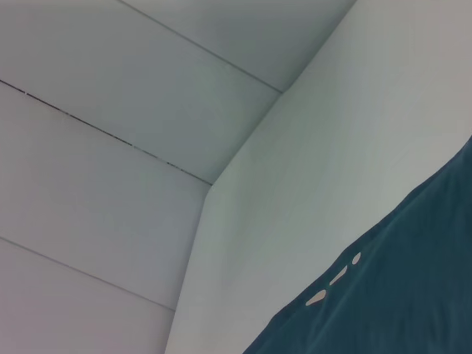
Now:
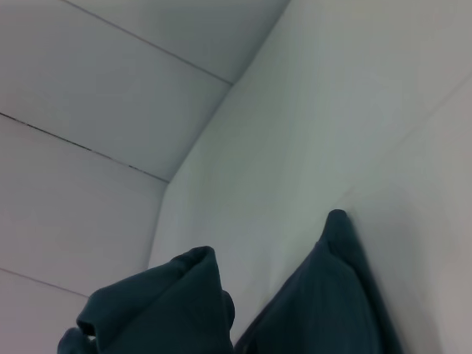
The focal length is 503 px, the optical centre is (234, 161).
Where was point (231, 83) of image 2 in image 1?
[280, 91]
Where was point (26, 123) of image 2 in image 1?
[78, 118]
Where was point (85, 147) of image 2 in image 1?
[132, 144]
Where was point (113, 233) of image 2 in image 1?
[155, 231]
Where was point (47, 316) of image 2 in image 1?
[88, 307]
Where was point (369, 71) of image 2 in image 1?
[433, 92]
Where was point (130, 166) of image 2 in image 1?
[174, 165]
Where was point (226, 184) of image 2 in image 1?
[271, 192]
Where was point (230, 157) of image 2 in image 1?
[276, 165]
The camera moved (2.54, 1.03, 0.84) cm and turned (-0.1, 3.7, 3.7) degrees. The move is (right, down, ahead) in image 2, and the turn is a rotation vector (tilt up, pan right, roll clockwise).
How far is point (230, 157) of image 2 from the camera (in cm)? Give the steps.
Same point in image 1: (276, 165)
Lens distortion: small
Corrected for the turn = (276, 165) rotated by (0.1, -3.7, -3.7) degrees = (244, 162)
Shift in x = 244 − 230 = 14 px
Pixels from centre = 244 − 234 = 10 px
Depth = (focal length × move right − pixels from centre × move ahead) ÷ shift = (503 × 2.54 − 10 × 0.84) ÷ 14 = (1277.62 − 8.4) ÷ 14 = 1269.22 ÷ 14 = 90.7 cm
